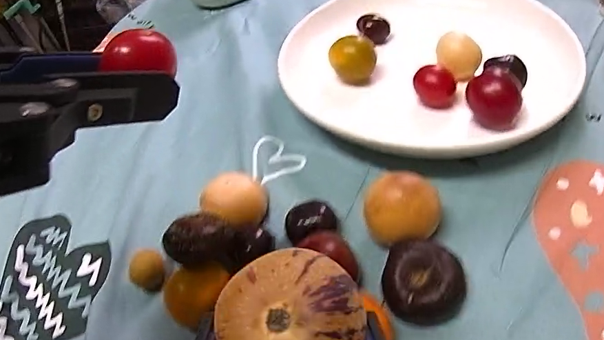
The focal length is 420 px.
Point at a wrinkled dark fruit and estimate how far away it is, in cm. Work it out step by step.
Pixel: (422, 276)
Opposite edges: (423, 240), (423, 325)
Span in pixels = 325 - 240 = 85 px
Physical span ~ 4.5 cm
Distance from the camera = focal length * physical span / span in pixels = 420 * 4.5 / 85 = 22.2 cm
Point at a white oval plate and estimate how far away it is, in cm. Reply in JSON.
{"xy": [384, 116], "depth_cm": 30.3}
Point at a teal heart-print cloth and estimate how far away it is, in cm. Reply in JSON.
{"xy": [36, 260], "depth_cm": 32.3}
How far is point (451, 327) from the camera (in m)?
0.210
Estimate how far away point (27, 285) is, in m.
0.308
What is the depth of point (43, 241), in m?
0.335
